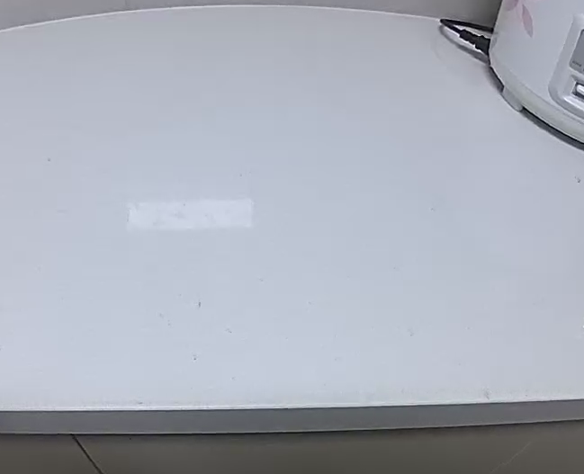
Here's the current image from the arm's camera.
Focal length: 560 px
which one closer to camera, the spot at pixel <319, 297> or the spot at pixel <528, 139>? Reply in plain English.
Answer: In the depth comparison of the spot at pixel <319, 297> and the spot at pixel <528, 139>, the closer one is the spot at pixel <319, 297>.
Which one is deeper in the image, the spot at pixel <454, 28> or the spot at pixel <84, 292>? Reply in plain English.
Answer: Seen from the camera, of the spot at pixel <84, 292> and the spot at pixel <454, 28> the further one is the spot at pixel <454, 28>.
Determine the distance from the spot at pixel <84, 292> to the spot at pixel <528, 139>. (Unit: millimetres) Reply in plain English.
Answer: The spot at pixel <84, 292> and the spot at pixel <528, 139> sit about 439 millimeters from each other.
Quick sanity check: the spot at pixel <311, 211> more than 900 millimeters out from the camera?
Answer: no
Give an estimate of the distance between the spot at pixel <454, 28> and the spot at pixel <471, 307>. (Unit: millimetres) Reply in plain English.
Answer: Between the spot at pixel <454, 28> and the spot at pixel <471, 307>, the distance is 404 millimeters.
Distance from camera to the spot at pixel <471, 307>: does it exceed 300 millimeters?
Answer: yes
Say the depth of the spot at pixel <457, 313>. (Unit: millimetres) Reply in plain English.
Answer: The spot at pixel <457, 313> lies at roughly 370 millimeters from the camera.
Compute the norm of the vector from the spot at pixel <311, 211> to the spot at pixel <457, 313>. (Unit: millimetres) Reply in plain English.
Answer: Measured point to point, the spot at pixel <311, 211> and the spot at pixel <457, 313> are 133 millimeters apart.
